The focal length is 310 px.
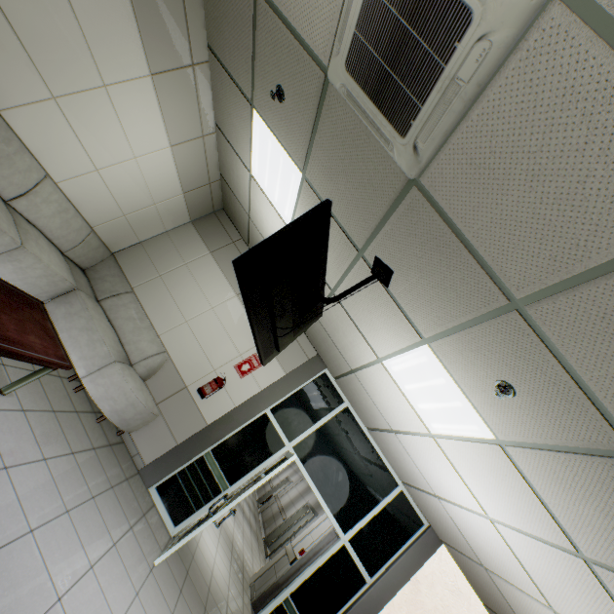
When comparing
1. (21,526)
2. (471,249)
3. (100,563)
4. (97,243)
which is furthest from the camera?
(97,243)

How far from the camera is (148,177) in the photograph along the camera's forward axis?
4612mm

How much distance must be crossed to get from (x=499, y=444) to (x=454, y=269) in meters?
1.63

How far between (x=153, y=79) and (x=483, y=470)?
17.7 feet

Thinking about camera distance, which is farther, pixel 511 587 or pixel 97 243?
pixel 97 243

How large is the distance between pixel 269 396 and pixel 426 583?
3712 mm

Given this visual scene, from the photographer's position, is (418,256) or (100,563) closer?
(418,256)

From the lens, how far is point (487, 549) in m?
3.77

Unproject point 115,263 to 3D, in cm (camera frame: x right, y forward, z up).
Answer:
(-333, 539, 75)

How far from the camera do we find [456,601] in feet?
15.8

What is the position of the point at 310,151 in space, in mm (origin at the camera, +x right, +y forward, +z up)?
(30, 2868, 1429)

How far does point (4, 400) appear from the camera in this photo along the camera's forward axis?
2.72 m

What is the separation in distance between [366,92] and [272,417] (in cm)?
466

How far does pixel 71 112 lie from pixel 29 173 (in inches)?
32.4

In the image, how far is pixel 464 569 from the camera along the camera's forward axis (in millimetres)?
4773

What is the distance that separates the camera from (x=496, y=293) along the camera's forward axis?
1943mm

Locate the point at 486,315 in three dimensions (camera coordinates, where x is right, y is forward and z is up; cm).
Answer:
(121, 210, -6)

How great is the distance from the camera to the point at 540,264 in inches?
64.4

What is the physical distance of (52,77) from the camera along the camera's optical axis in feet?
9.75

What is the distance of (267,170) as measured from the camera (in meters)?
3.76

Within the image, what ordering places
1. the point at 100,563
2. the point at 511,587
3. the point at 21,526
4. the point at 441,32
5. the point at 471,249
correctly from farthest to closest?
the point at 511,587 > the point at 100,563 > the point at 21,526 > the point at 471,249 > the point at 441,32

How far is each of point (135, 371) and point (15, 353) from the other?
8.81 feet

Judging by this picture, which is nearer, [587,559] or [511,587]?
[587,559]
